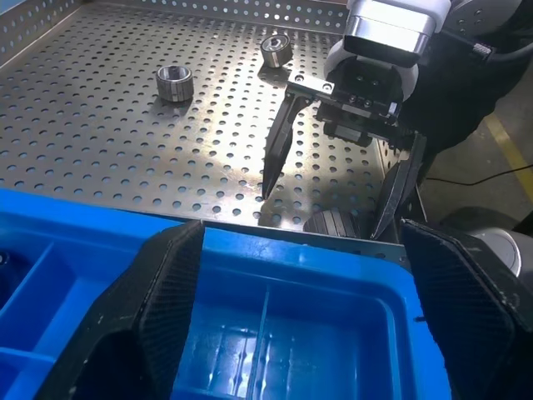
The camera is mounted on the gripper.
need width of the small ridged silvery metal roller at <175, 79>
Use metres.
roughly 0.035 m
